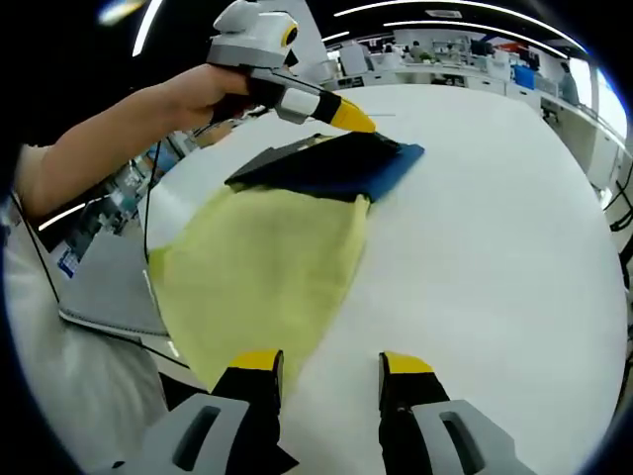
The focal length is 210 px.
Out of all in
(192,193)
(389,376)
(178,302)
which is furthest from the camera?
(192,193)

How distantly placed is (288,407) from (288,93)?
22.6 cm

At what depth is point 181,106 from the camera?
0.103 m

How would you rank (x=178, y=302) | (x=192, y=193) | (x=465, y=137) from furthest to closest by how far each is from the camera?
(x=192, y=193)
(x=465, y=137)
(x=178, y=302)

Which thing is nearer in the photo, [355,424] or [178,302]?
[355,424]

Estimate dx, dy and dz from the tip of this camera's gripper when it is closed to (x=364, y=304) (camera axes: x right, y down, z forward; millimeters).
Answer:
(17, -18, 20)

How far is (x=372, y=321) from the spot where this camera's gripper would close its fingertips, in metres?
0.025

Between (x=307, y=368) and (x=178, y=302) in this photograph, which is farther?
(x=178, y=302)

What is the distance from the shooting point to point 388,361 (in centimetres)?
8.6

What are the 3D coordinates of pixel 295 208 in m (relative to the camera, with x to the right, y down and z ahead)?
(-0.036, -0.055, 0.247)

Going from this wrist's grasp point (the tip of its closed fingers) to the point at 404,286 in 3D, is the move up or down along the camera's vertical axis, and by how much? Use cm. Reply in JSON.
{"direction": "up", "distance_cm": 3.1}

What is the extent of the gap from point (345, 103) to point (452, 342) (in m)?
0.203

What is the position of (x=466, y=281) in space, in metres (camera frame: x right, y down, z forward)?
(0.106, 0.021, 0.130)

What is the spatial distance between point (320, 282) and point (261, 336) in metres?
0.066

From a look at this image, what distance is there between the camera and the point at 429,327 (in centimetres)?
12.1

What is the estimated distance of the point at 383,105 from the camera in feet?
1.558

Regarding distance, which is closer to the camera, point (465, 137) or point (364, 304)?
point (364, 304)

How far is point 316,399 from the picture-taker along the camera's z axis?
113 millimetres

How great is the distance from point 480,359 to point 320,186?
0.793 ft

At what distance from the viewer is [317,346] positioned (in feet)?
0.448

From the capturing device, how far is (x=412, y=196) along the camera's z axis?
203mm

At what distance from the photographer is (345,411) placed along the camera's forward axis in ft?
0.337

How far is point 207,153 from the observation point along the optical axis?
0.874 m

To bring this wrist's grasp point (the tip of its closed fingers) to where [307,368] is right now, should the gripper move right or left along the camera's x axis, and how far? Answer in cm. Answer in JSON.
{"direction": "left", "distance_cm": 2.4}

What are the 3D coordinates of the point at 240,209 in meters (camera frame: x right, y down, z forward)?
(-0.128, -0.068, 0.296)

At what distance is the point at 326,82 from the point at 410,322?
2.867 meters

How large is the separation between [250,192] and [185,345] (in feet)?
0.830
